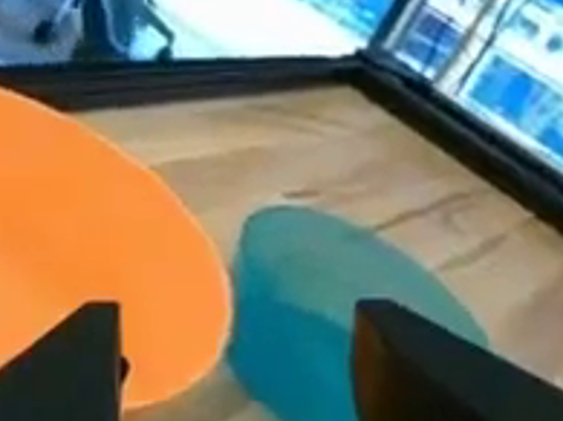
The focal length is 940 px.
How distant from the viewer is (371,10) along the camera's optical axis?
3.33m

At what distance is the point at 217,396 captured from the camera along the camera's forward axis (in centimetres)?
36.9

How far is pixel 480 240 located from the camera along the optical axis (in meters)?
0.69

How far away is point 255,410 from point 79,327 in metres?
0.28

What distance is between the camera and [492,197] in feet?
2.58

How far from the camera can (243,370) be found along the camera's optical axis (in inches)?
15.07

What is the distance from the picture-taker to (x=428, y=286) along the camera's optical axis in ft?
1.53

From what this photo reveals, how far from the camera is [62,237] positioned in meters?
0.36

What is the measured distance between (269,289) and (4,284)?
4.24 inches

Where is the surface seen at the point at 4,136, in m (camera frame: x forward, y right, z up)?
(0.353, -0.109, 0.029)

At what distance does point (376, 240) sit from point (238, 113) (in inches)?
9.46

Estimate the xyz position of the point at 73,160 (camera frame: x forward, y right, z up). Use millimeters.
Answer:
(360, -83, 20)

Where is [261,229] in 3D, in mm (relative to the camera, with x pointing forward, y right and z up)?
(426, -11, -8)

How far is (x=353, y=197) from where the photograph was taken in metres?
0.64

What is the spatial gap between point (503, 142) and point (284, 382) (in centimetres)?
54.3

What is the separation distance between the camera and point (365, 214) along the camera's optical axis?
0.63m
